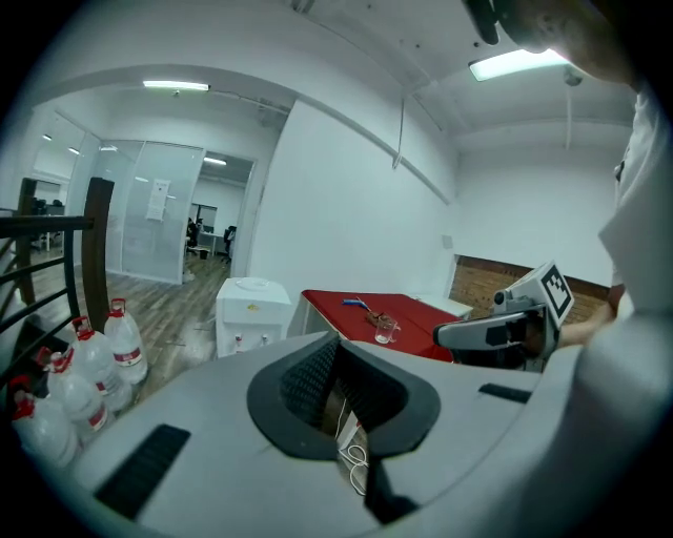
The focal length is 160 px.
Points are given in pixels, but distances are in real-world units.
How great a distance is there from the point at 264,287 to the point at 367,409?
0.71 metres

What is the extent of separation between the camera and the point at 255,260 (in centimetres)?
94.5

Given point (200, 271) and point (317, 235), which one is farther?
point (200, 271)

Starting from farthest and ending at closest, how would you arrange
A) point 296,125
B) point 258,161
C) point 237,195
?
point 237,195 > point 258,161 > point 296,125

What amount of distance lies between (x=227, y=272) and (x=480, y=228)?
5064 mm

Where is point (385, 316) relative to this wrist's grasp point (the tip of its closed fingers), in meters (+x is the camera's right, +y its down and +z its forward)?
(0.235, 0.198, 0.640)

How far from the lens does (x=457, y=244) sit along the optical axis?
199.2cm

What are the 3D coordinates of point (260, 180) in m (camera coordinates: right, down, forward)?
(-1.357, -1.541, 2.476)

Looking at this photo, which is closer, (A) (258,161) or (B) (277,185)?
(B) (277,185)

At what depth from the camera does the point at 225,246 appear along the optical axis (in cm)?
453.0

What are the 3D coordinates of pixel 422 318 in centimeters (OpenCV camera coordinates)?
(59.8, 36.8, 100.0)

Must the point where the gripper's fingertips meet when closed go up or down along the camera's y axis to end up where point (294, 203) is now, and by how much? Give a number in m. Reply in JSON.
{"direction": "up", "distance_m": 0.474}

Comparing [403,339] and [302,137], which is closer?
[403,339]

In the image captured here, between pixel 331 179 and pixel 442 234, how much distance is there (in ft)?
5.77

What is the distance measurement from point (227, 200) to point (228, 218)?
0.63 metres

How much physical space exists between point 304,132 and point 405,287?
5.727ft

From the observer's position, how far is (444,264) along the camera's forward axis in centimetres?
209.4

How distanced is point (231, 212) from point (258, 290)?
219.88 inches

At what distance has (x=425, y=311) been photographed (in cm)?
118.0

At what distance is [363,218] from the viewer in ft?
4.19

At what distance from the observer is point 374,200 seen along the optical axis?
51.30 inches

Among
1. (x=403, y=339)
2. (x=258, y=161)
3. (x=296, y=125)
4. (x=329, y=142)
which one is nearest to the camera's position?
(x=403, y=339)

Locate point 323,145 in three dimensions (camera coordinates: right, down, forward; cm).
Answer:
(-9.6, -89.0, 100.2)

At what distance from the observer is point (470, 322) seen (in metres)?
0.13

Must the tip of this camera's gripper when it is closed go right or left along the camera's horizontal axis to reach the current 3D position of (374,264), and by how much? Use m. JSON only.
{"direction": "right", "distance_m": 0.342}

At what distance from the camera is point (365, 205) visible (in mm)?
1264

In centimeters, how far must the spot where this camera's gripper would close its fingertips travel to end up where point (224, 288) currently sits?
67.2
